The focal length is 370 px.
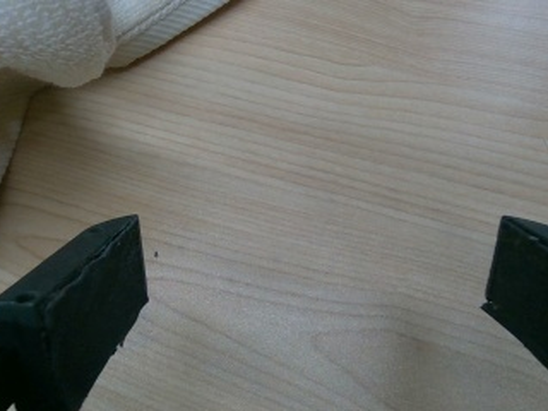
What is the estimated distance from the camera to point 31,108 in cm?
16.2

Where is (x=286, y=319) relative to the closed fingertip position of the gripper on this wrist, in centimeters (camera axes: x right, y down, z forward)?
(-0.7, 3.0, 0.6)

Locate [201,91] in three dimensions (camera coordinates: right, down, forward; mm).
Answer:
(-33, -51, 168)

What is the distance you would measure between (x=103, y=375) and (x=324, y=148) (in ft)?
0.363

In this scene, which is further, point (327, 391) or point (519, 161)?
point (519, 161)

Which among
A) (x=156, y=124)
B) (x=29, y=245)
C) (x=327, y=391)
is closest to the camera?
(x=327, y=391)

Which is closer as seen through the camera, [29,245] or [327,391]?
[327,391]

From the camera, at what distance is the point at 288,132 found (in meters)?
0.156

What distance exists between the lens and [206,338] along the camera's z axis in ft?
0.379

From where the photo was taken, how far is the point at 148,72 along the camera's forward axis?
0.569 ft

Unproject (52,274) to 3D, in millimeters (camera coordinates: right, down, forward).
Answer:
(-38, 12, 64)

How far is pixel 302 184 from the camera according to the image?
0.144 m

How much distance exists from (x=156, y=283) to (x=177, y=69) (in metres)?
0.103

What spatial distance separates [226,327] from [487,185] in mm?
112

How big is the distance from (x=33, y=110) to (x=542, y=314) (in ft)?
0.627

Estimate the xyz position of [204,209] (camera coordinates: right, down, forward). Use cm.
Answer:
(-2.5, 0.2, 13.8)

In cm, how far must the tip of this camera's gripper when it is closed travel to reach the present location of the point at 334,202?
3.1

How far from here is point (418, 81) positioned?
0.565 ft

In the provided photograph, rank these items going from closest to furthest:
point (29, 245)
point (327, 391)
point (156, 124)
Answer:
point (327, 391), point (29, 245), point (156, 124)

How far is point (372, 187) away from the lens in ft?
0.469

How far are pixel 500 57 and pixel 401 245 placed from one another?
122 mm

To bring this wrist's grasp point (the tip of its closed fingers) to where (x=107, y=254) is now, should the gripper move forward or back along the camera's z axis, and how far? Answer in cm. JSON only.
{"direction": "back", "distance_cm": 3.9}

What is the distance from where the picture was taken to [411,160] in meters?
0.149

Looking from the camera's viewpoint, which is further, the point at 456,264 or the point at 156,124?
the point at 156,124

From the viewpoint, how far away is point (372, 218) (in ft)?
0.447

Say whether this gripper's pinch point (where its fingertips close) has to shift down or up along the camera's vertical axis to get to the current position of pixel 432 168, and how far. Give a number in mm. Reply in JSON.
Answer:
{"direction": "up", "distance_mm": 21}

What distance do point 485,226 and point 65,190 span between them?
0.515ft
